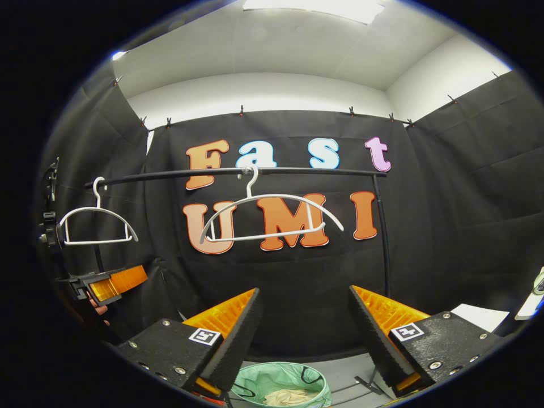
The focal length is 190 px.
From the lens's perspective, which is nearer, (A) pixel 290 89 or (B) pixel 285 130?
(B) pixel 285 130

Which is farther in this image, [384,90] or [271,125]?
[384,90]

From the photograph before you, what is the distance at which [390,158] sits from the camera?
3.573 ft

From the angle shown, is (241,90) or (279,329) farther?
(241,90)

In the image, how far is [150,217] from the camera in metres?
0.909

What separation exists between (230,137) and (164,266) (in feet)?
3.312

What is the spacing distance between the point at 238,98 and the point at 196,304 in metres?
2.096

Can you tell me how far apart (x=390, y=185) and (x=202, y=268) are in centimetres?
134.8

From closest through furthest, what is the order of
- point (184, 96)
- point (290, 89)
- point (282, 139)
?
point (282, 139) < point (184, 96) < point (290, 89)

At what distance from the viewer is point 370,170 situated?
1.061 metres

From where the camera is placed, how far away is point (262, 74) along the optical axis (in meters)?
1.702

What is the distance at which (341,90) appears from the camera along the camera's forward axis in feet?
5.836

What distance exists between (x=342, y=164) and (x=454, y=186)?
919 mm

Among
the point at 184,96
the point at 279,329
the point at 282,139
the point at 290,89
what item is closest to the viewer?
the point at 279,329

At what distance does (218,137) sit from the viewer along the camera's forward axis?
44.17 inches

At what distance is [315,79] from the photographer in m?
1.804

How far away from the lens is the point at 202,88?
1477 mm

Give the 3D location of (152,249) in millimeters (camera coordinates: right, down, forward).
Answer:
(-730, 296, 888)

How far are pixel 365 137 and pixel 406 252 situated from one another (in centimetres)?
98.4

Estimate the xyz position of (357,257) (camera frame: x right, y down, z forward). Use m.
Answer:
(0.495, 0.362, 0.944)

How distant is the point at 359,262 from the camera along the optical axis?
0.936 m

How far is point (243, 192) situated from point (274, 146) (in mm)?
388

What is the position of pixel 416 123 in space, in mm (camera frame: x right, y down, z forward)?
(1260, -860, 1091)
